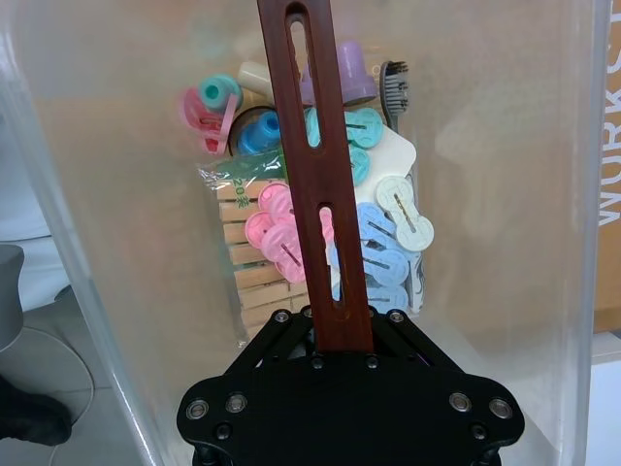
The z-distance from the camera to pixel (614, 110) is 34 centimetres.
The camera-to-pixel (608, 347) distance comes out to 40 centimetres.
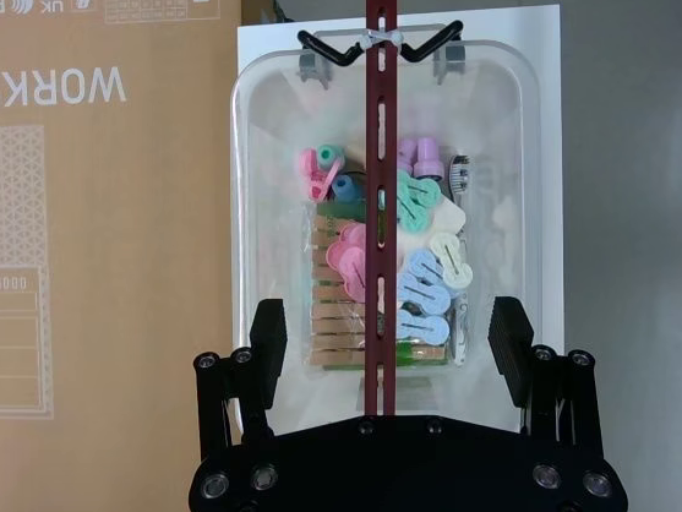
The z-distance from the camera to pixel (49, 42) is 53 centimetres.
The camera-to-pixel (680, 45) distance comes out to 87 centimetres.
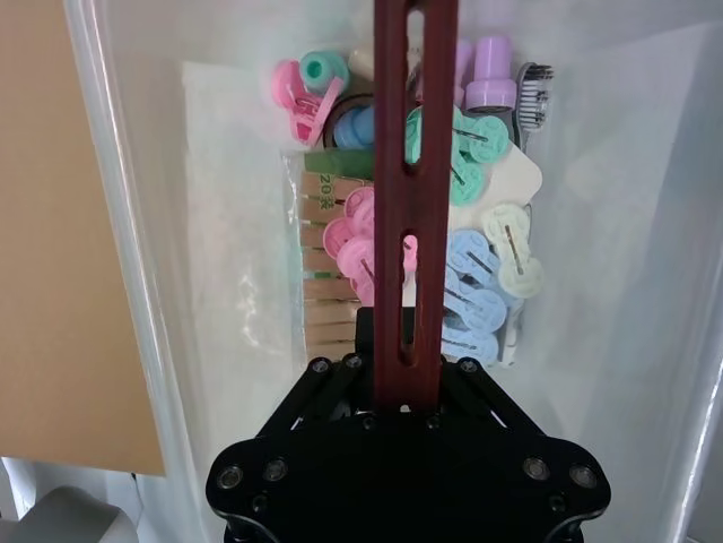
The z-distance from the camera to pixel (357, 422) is 12 centimetres.
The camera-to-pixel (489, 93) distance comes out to 25 centimetres.
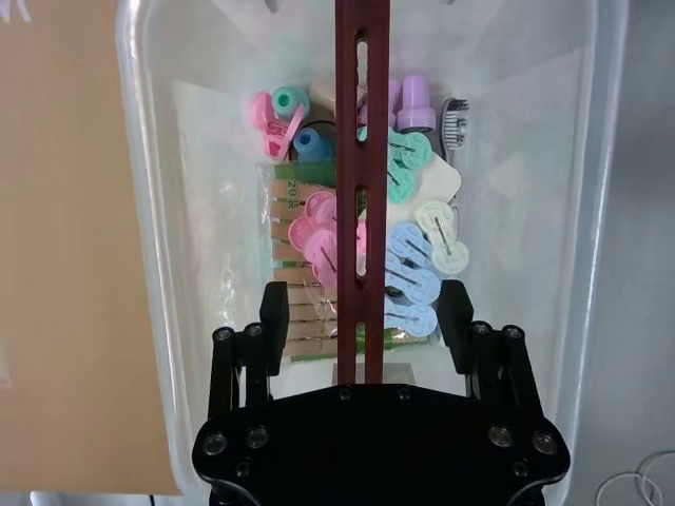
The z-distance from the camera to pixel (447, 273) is 29 centimetres.
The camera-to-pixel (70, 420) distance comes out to 44 centimetres.
